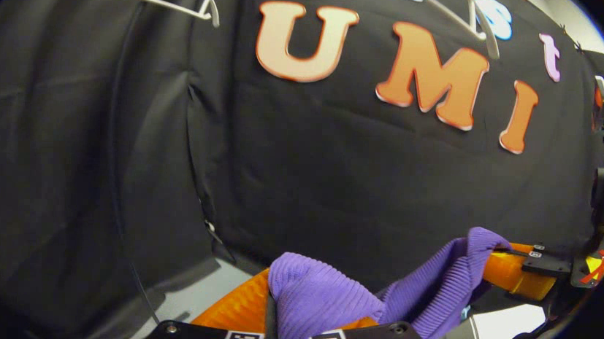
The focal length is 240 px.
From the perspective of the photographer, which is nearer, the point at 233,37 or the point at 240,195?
the point at 233,37

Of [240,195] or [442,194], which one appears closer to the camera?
[442,194]

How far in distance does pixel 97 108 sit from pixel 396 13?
1.009 m

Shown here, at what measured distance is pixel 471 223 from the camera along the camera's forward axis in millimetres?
730

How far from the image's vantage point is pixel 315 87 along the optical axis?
752mm

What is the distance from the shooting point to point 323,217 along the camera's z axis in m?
0.900

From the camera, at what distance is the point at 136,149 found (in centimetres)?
63.8

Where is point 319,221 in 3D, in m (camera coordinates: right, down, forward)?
(0.072, 0.239, 0.912)

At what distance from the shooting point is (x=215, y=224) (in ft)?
3.462

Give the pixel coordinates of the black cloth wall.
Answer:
[111, 151]

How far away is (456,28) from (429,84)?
30.7 cm

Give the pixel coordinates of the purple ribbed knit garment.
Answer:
[323,300]

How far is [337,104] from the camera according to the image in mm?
754

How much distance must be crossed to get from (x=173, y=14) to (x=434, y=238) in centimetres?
136.7

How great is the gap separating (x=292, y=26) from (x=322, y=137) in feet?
1.546

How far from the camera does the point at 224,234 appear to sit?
1.088 meters

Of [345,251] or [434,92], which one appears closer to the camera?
[434,92]

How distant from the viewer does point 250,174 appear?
935 mm

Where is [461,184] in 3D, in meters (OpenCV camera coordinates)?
(0.585, 0.066, 0.712)
